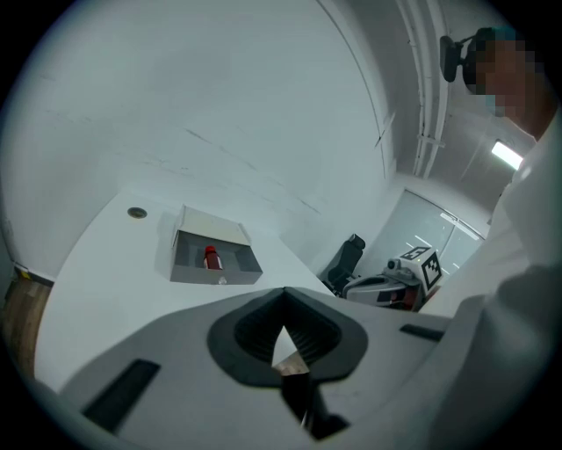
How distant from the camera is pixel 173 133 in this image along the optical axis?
0.316 metres

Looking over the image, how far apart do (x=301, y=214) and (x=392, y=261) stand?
0.735m

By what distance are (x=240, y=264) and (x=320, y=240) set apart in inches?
42.45

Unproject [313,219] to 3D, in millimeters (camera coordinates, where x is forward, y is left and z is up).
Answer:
(1069, -262, 39)

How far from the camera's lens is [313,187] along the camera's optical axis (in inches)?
34.01

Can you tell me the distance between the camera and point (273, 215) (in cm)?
79.2

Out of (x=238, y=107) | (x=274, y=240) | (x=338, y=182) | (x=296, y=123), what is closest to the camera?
(x=238, y=107)

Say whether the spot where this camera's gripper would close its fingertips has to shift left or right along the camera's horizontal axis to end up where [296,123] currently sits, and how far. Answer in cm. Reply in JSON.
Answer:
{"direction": "right", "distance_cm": 6.1}

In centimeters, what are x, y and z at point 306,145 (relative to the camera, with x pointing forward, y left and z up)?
(64.8, -12.9, 42.5)

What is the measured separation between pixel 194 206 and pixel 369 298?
2.076ft

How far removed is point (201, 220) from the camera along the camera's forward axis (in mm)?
377

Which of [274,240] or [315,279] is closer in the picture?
[315,279]

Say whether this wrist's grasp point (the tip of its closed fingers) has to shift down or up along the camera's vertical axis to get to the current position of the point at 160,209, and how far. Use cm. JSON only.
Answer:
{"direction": "up", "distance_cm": 10.6}

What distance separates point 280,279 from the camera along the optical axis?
18.81 inches

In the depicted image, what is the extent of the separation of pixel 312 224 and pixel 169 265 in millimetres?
996

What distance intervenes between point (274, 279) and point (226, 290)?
196 millimetres

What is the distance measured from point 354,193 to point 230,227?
1290 millimetres

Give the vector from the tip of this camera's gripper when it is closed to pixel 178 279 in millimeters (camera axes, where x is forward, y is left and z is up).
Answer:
(115, 226, -65)

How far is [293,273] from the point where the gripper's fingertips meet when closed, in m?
0.498

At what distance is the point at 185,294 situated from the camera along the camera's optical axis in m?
0.218

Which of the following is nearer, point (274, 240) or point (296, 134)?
point (296, 134)

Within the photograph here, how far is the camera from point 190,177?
0.433 metres

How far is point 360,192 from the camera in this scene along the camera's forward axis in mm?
1352

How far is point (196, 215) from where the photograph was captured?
1.241 feet

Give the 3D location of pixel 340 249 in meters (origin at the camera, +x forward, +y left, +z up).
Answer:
(1.915, -0.892, -0.386)

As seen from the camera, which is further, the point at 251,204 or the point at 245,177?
the point at 251,204

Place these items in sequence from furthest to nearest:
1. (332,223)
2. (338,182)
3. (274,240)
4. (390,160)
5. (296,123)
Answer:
(390,160)
(332,223)
(338,182)
(274,240)
(296,123)
